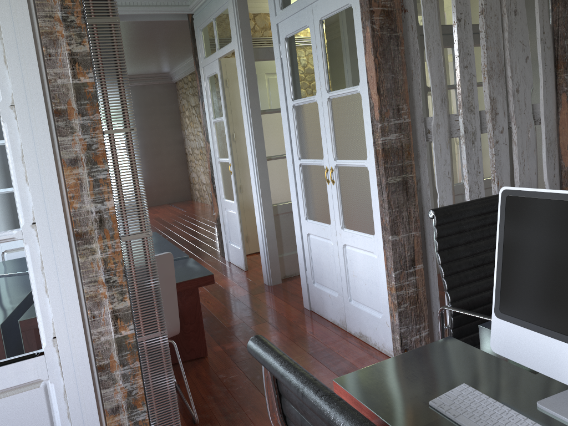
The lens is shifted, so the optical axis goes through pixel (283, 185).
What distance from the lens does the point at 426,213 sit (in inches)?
95.0

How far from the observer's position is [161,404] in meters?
1.93

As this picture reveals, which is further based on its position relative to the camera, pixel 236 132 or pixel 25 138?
pixel 236 132

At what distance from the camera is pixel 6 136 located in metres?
1.70

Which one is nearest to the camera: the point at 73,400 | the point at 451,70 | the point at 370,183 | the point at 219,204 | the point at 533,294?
the point at 533,294

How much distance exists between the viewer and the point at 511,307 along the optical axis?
1189 mm

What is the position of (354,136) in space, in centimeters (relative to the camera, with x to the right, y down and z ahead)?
(42, -29, 293)

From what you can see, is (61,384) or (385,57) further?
(385,57)

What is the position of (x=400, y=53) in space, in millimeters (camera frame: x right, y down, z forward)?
(534, -603, 2245)

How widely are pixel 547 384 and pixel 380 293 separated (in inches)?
69.2

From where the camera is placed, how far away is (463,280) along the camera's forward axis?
200 centimetres

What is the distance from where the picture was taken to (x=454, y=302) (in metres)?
1.96

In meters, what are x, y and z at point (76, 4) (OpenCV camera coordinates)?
(-0.74, -0.64, 1.74)

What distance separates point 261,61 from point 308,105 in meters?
1.32

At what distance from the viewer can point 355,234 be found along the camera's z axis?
121 inches

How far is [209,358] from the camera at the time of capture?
321 centimetres

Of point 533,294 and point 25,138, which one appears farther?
point 25,138

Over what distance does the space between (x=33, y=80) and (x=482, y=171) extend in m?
2.11

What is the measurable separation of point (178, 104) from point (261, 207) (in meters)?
7.75

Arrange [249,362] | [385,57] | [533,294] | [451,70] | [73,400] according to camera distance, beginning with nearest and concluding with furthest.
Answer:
[533,294] → [73,400] → [385,57] → [249,362] → [451,70]

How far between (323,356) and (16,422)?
177 cm

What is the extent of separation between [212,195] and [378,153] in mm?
3806

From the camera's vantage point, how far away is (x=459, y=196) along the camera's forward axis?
454 centimetres
